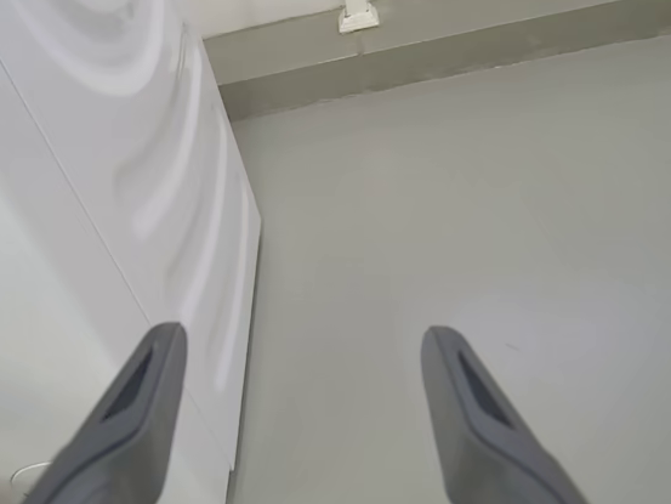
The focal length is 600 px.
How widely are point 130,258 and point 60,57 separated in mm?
136

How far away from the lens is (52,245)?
0.309m

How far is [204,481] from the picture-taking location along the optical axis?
470mm

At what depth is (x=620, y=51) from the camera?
947 mm

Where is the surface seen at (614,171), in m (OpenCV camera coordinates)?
(0.337, -0.097, 0.747)

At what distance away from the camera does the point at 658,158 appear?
2.459 feet

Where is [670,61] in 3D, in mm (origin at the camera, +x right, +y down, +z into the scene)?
(489, -279, 900)

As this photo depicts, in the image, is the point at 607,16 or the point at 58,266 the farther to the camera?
the point at 607,16

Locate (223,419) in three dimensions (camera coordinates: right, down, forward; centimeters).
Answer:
(-10.1, 15.2, 53.5)

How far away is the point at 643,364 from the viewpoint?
54.8 cm

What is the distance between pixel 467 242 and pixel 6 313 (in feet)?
1.688

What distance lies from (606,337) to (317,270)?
318 mm

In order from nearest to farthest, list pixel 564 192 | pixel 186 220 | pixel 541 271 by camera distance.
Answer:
1. pixel 186 220
2. pixel 541 271
3. pixel 564 192

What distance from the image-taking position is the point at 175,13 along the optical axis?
56.6 cm

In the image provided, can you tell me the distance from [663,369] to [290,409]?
1.102 ft

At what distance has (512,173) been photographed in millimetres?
786

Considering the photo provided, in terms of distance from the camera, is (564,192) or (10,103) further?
(564,192)

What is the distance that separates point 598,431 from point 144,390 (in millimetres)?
512

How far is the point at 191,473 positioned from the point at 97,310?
0.174m

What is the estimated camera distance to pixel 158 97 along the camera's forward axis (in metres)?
0.486

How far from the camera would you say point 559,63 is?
3.147 feet

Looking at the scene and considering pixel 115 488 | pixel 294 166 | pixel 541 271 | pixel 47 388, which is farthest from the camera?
pixel 294 166
